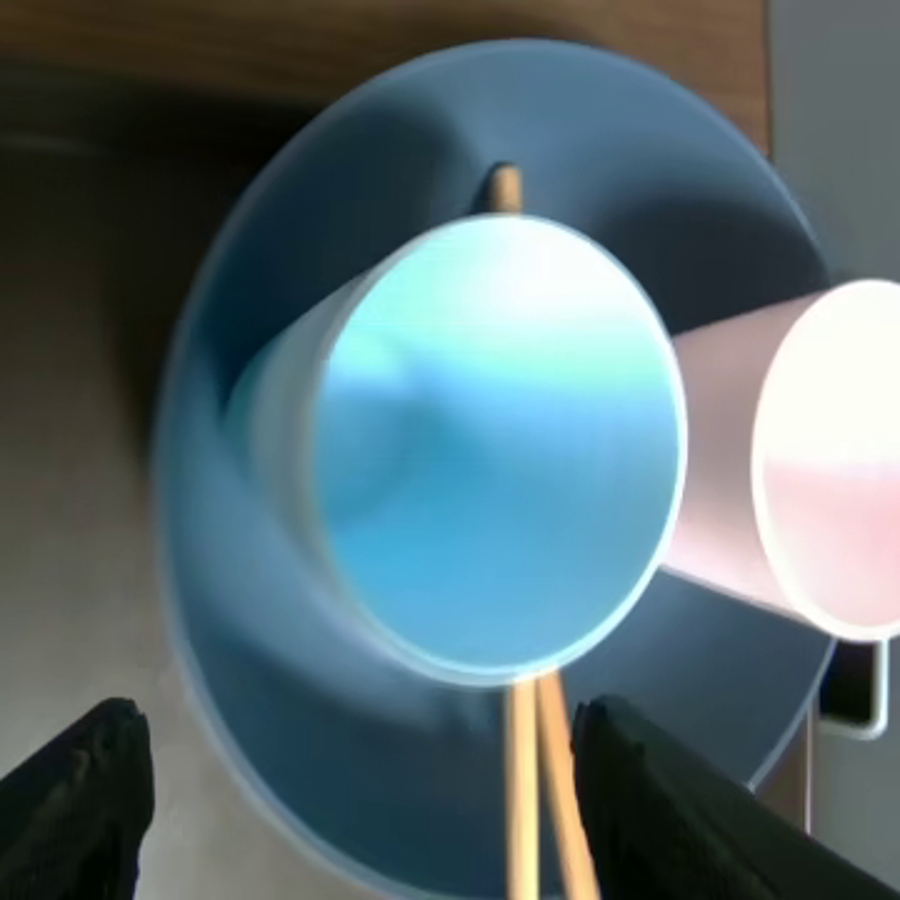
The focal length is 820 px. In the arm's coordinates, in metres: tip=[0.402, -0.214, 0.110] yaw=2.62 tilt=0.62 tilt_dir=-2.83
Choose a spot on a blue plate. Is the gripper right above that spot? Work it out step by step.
Blue plate: pixel (358, 746)
Going straight down, the gripper lands at: (192, 617)
Gap right in the picture ≈ 0.049 m
Gap up in the picture ≈ -0.042 m
Picture right, in the arm's axes = (cos(yaw), sin(yaw)) = (cos(2.62), sin(2.62)) = (-0.867, 0.498)
Picture up, in the arm's axes = (-sin(yaw), cos(yaw)) = (-0.498, -0.867)
Move = gap right × picture right + gap up × picture up = 0.049 × (-0.867, 0.498) + (-0.042) × (-0.498, -0.867) = (-0.022, 0.061) m
Goal = tip + move = (0.402, -0.214) + (-0.022, 0.061) = (0.380, -0.153) m
Distance to move = √((-0.022)² + 0.061²) = 0.065 m
Lined up (within 0.02 m)? 0.065 ≥ 0.02, so no
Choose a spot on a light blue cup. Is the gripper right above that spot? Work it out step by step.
Light blue cup: pixel (386, 441)
Going straight down, the gripper lands at: (192, 617)
Gap right in the picture ≈ 0.061 m
Gap up in the picture ≈ 0.035 m
Picture right, in the arm's axes = (cos(yaw), sin(yaw)) = (cos(2.62), sin(2.62)) = (-0.867, 0.498)
Picture up, in the arm's axes = (-sin(yaw), cos(yaw)) = (-0.498, -0.867)
Move = gap right × picture right + gap up × picture up = 0.061 × (-0.867, 0.498) + 0.035 × (-0.498, -0.867) = (-0.070, 0.000) m
Goal = tip + move = (0.402, -0.214) + (-0.070, 0.000) = (0.332, -0.214) m
Distance to move = √((-0.070)² + 0.000²) = 0.070 m
Lined up (within 0.02 m)? 0.070 ≥ 0.02, so no
